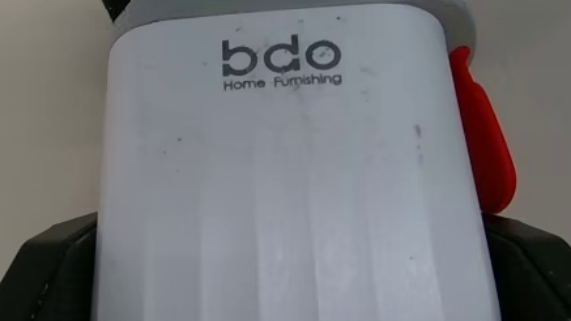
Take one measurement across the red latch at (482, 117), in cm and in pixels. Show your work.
Physical size ≈ 3.0 cm
Endpoints: (468, 48), (502, 210)
Size in the image = √((502 − 468)² + (210 − 48)²) = 166 px
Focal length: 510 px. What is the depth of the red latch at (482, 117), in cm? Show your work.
Depth = focal length × physical size / size in the image = 510 × 3.0 / 166 = 9.2 cm
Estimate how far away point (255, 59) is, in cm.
8.1
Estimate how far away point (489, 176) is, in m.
0.088
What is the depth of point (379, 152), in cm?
7.3
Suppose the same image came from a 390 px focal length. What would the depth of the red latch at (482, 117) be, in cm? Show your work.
Depth = focal length × physical size / size in the image = 390 × 3.0 / 166 = 7.0 cm
